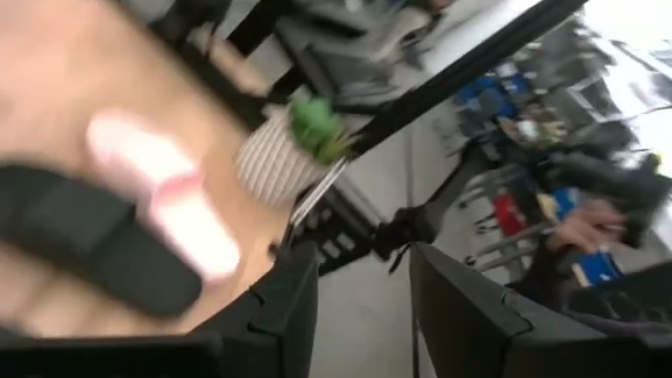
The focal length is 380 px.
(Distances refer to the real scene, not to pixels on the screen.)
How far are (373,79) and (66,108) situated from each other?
0.902m

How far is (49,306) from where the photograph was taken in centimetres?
33.7

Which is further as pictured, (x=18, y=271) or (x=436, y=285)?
(x=18, y=271)

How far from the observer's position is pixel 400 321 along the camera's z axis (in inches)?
93.44

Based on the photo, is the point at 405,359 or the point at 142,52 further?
the point at 405,359

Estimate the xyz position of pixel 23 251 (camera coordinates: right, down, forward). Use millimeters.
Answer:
(-286, 58, 340)

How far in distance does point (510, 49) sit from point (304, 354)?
56.3 cm

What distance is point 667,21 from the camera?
2.934 m

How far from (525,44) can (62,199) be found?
0.587 meters

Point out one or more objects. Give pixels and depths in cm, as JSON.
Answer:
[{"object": "pink slide", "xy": [169, 211], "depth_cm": 45.5}, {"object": "black slide", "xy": [70, 235], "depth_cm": 34.3}, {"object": "plant", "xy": [291, 147], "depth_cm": 59.1}]

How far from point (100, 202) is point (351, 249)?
55.7 centimetres

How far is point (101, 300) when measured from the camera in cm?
37.4

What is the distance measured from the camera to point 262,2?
3.106 feet

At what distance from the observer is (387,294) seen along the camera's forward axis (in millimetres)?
2403

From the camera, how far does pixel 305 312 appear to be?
8.0cm

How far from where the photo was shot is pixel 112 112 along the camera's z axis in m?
0.491

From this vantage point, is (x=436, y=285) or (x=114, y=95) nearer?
(x=436, y=285)

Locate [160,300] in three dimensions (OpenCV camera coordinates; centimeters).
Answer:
(-18.8, 11.9, 39.7)
